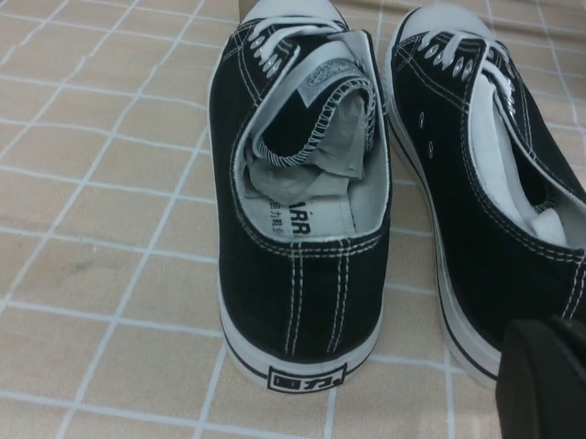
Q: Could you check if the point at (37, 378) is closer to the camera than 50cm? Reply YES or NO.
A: YES
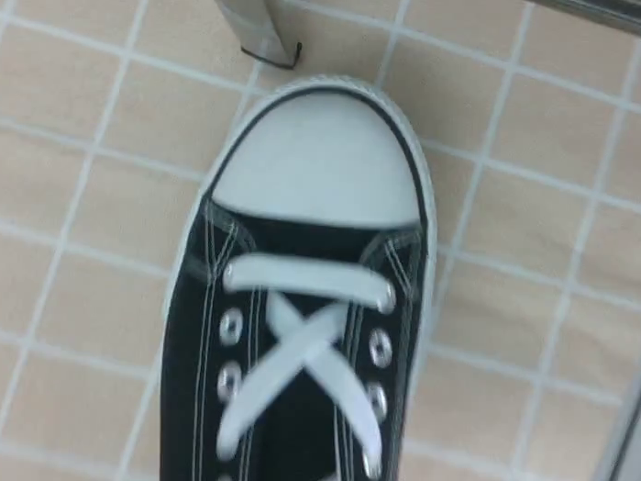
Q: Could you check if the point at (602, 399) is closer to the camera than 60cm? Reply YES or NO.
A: YES
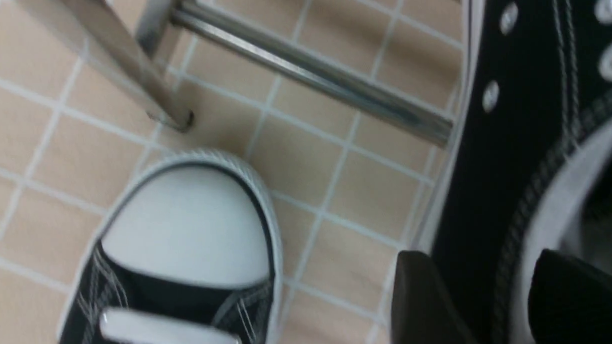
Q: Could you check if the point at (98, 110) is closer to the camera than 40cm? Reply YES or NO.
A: YES
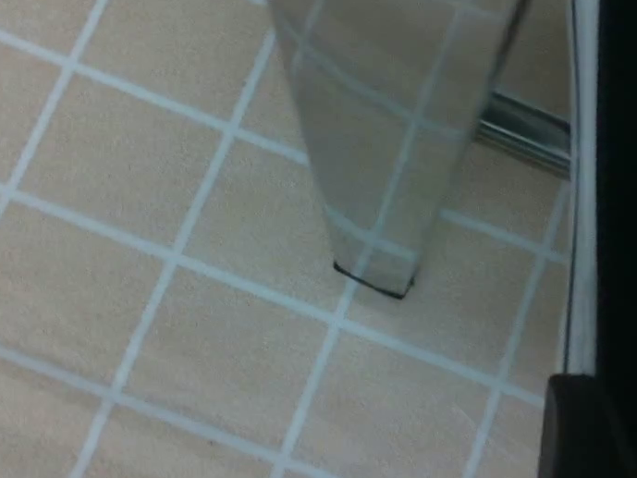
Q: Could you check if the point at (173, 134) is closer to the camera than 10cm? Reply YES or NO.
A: NO
